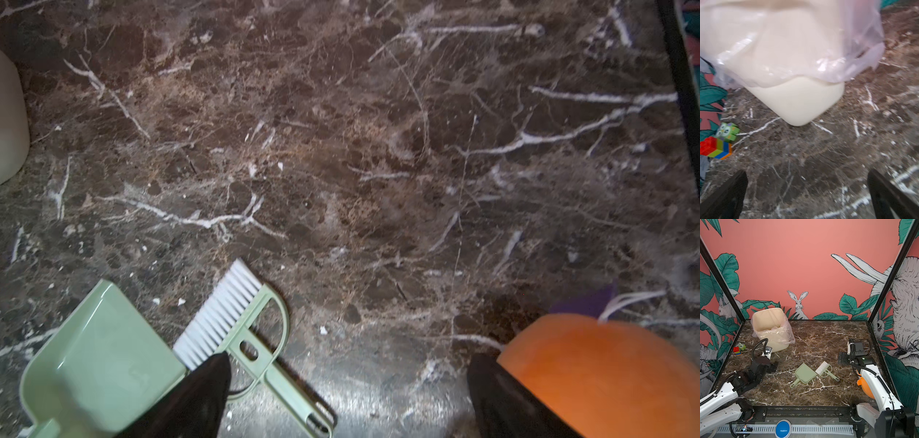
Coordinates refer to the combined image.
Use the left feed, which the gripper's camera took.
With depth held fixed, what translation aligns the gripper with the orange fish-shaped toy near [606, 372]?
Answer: Right: 5.2 inches, then down: 1.1 inches.
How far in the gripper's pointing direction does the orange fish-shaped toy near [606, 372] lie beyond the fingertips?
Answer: 0.7 inches.
